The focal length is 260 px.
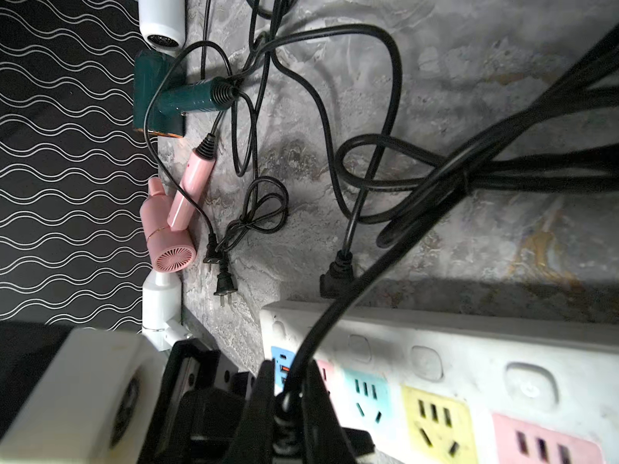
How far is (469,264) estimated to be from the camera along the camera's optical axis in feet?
0.506

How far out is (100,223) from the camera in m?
0.540

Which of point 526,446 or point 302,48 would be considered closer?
point 526,446

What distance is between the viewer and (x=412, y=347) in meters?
0.149

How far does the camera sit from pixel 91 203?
52.2 centimetres

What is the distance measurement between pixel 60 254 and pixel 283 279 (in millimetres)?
537

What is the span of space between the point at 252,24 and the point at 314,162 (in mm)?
162

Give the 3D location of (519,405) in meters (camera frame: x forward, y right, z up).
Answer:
(0.119, 0.089, -0.069)

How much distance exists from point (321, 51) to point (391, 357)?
0.729 feet

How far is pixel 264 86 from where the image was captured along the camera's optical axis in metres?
0.262

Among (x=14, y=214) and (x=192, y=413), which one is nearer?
(x=192, y=413)

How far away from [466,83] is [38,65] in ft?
2.244

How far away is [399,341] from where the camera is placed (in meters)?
0.155

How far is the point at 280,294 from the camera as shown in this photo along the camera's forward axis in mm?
276

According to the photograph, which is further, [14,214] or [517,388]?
[14,214]

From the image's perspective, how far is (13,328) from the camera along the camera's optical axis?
0.270 feet

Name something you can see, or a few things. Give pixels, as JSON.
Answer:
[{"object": "black cord", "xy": [299, 357]}]

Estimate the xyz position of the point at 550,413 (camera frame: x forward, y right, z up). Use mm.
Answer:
(113, 96, -68)
